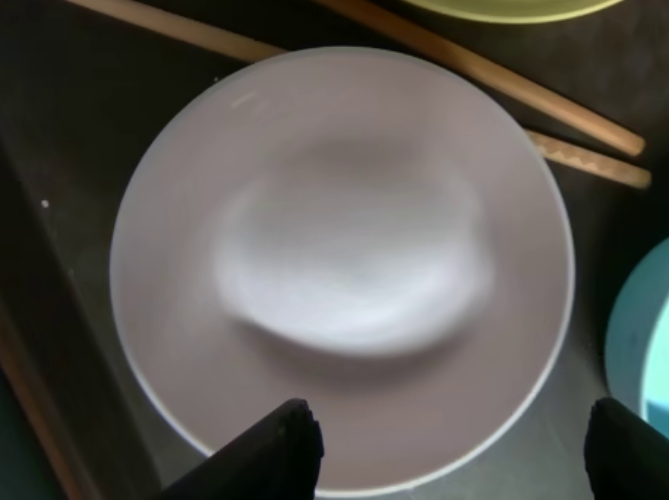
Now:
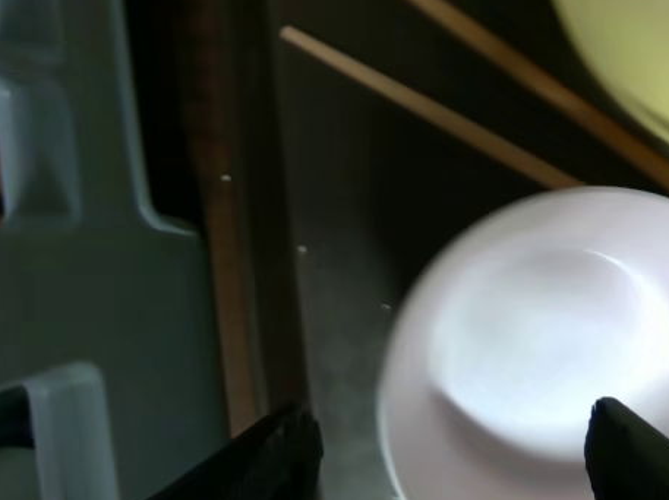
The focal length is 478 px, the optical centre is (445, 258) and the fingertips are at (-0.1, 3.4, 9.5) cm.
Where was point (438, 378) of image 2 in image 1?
[236, 304]
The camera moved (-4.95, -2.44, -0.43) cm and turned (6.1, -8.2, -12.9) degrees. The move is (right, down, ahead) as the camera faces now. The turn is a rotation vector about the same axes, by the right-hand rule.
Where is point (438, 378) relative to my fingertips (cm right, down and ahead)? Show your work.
Match in image 1: (236, 304)
Lens distortion: small
Without the rotation = (236, 304) rotated by (-6.1, 8.2, 12.9) degrees = (301, 313)
Disparity in x = 301 - 438 = -137 px
Pixels from centre = 301 - 445 = -144 px
Depth = (focal length * move right - pixels from centre * move ahead) / disparity = (478 * (-4.95) - (-144) * (-0.43)) / (-137) = (-2366.1 - 61.92) / (-137) = -2428.02 / (-137) = 17.7 cm
Right of the camera = (x - centre x) * depth / focal length = (438 - 445) * 17.7 / 478 = -0.3 cm
Down from the camera = (y - centre y) * depth / focal length = (378 - 258) * 17.7 / 478 = 4.4 cm
Offset = (right, down, depth) - fingertips = (-0.3, 4.4, 17.7) - (-0.1, 3.4, 9.5) = (-0.2, 1.0, 8.2) cm
Between the fingers? no
